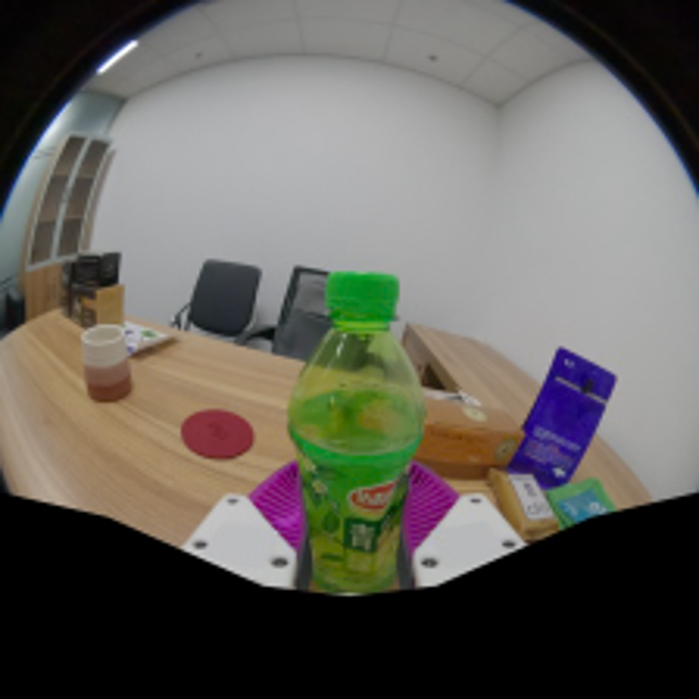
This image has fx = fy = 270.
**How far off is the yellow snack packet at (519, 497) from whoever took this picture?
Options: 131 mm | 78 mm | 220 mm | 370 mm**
220 mm

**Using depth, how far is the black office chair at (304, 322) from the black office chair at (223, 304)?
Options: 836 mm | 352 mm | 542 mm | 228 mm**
542 mm

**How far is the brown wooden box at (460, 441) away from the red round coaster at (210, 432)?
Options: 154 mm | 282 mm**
282 mm

